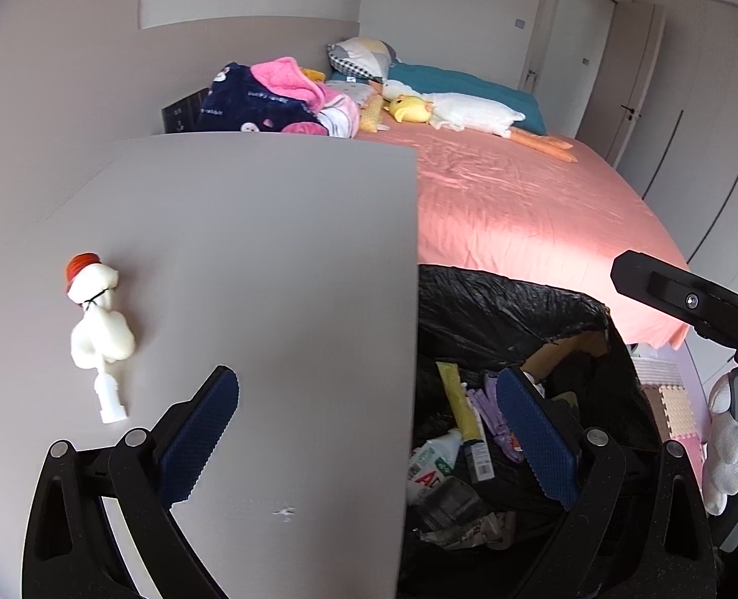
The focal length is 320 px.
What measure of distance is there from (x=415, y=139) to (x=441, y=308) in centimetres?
101.2

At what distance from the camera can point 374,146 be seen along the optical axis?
1.380 ft

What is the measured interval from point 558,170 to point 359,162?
1.30 meters

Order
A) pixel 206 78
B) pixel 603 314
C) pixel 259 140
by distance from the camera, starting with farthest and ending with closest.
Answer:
pixel 206 78
pixel 259 140
pixel 603 314

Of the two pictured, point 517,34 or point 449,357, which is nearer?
point 449,357

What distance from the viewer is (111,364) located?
0.545 feet

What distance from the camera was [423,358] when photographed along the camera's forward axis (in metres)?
0.46

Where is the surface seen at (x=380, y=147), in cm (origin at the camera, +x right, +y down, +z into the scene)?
(1.6, -21.8, 42.3)

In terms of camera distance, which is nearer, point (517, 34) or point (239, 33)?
point (239, 33)

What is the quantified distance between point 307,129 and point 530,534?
77.0 cm

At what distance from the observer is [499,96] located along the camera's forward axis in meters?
1.45

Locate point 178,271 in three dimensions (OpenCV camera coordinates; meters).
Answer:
(-0.159, -0.022, 0.231)

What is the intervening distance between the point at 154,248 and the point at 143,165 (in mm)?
228

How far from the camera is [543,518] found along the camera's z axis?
0.35 metres

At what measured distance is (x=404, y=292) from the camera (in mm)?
245

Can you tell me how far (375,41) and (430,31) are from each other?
0.94 meters

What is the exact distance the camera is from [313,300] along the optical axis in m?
0.23

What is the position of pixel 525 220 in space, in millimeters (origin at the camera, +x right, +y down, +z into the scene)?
(484, -240, 884)

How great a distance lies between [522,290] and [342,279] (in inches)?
10.55

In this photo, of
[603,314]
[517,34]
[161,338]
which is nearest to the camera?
[161,338]

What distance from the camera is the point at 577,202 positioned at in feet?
3.37

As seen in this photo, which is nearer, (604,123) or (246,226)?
(246,226)

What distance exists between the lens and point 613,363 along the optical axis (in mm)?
340
